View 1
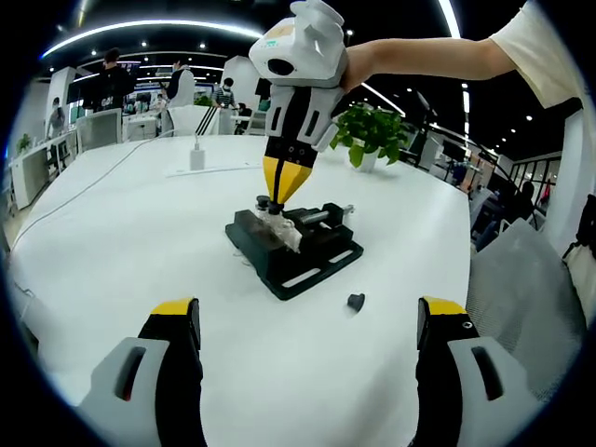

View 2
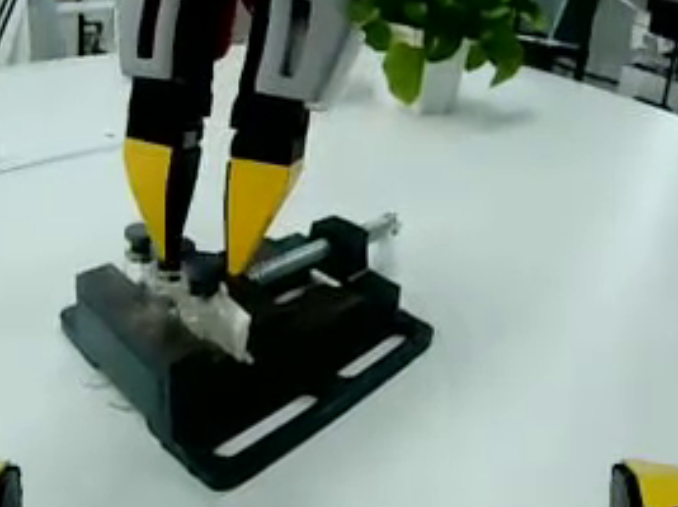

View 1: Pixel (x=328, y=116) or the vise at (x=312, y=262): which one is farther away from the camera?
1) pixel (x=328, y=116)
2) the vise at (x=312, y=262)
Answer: 2
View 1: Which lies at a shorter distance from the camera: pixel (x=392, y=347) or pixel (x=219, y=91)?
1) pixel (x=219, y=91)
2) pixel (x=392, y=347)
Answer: 2
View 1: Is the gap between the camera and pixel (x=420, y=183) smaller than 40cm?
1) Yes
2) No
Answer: 2
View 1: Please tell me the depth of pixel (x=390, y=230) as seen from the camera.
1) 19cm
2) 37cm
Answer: 2
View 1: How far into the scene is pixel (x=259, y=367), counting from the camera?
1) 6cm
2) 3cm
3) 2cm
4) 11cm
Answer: 4
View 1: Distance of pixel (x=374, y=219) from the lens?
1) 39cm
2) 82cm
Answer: 1
